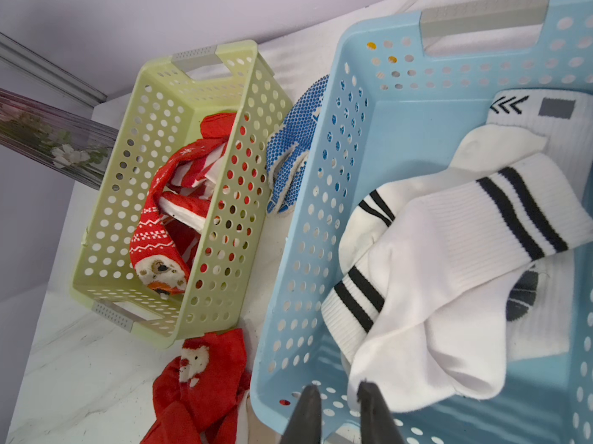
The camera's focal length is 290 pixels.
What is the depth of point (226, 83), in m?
0.360
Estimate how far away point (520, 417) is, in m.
0.205
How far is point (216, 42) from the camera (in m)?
0.456
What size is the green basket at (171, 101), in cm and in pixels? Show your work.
Actual size ≈ 29.4 cm
Edge pixels: (145, 338), (223, 44)
Apparent size = √((223 - 145)² + (338 - 44)²) = 304 px
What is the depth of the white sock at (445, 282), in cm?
20.3
